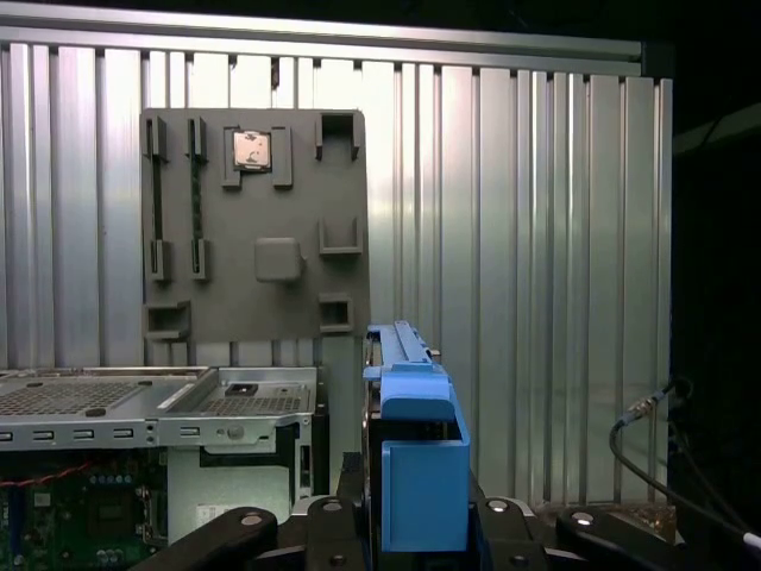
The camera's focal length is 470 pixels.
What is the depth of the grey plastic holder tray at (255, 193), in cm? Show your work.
Real size ≈ 21.7 cm
Edge pixels: (252, 110), (257, 339)
Apparent size = √((257 − 252)² + (339 − 110)²) = 229 px
Depth = focal length × real size / apparent size = 470 × 21.7 / 229 = 44.5 cm
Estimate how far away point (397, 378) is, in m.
0.114
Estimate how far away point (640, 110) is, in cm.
49.5
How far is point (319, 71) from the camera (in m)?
0.458
